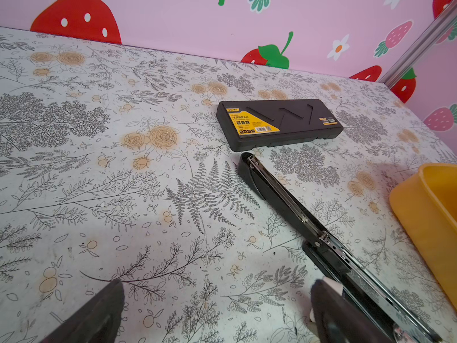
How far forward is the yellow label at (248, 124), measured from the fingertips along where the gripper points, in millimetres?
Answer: The yellow label at (248, 124): 257 millimetres.
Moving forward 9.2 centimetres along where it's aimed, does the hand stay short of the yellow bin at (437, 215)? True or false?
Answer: True
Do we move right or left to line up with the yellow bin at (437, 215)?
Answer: Should be right.
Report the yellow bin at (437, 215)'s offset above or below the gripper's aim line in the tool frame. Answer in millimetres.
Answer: It's 70 millimetres down in the gripper's frame.
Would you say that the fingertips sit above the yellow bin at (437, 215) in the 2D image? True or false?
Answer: False.
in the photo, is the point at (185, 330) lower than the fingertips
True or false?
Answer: True.
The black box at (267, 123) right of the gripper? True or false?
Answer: True
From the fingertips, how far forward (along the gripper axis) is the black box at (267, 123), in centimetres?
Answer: 27.3 centimetres ahead.
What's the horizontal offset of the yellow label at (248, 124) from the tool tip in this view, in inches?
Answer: Probably 2.1 inches right.
